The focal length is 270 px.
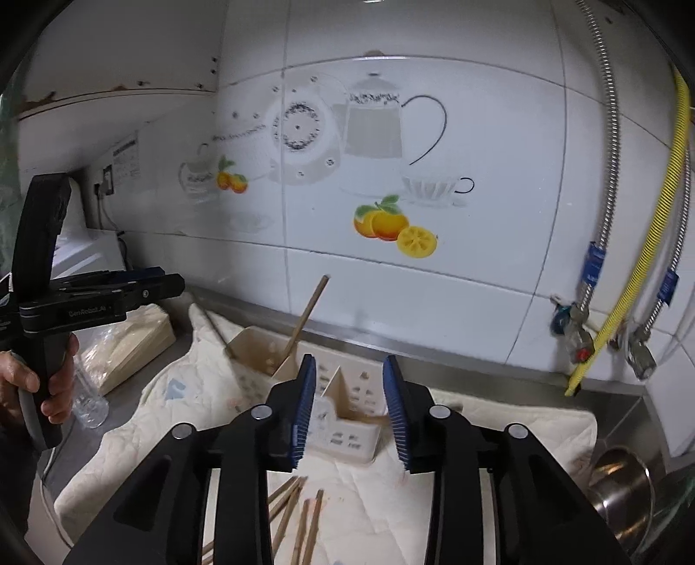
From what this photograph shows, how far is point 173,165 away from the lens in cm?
36.9

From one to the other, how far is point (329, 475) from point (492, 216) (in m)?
0.365

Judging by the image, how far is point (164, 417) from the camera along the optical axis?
0.326 m

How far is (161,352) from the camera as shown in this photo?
0.470 metres

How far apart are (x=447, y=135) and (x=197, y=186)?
14.98 inches

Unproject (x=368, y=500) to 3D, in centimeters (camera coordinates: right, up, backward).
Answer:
(2.6, -25.1, -25.7)

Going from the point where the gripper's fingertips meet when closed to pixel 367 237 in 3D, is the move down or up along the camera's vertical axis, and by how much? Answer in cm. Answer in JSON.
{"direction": "up", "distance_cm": 10.5}

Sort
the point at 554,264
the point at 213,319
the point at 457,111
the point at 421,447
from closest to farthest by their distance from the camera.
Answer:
the point at 421,447
the point at 457,111
the point at 554,264
the point at 213,319

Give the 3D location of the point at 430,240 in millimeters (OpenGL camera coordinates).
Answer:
(94, 62, -286)

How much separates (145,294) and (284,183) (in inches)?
8.91

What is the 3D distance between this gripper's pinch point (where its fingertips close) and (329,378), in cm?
19.9

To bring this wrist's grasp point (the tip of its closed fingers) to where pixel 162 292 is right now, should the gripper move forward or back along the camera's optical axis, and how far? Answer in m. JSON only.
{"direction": "forward", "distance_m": 0.042}

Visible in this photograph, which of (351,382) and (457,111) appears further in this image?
(351,382)

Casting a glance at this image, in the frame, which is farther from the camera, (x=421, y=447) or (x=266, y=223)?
(x=266, y=223)

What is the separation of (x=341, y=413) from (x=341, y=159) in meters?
0.311

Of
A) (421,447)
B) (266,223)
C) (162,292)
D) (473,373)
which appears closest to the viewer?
(421,447)

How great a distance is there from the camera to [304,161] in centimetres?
29.3

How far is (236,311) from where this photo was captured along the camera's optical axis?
0.424 m

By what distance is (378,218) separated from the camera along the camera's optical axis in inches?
11.69

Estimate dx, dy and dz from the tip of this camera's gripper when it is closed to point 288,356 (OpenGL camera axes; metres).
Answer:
(-0.072, -0.038, -0.185)

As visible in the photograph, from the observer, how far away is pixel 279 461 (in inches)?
2.56

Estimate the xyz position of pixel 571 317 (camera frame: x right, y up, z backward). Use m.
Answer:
(0.255, -0.025, -0.223)

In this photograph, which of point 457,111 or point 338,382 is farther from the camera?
point 338,382

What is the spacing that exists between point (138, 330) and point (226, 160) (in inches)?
15.37

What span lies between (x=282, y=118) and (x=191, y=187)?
0.706ft

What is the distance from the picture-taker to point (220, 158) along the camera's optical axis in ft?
1.086

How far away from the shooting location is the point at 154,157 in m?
0.378
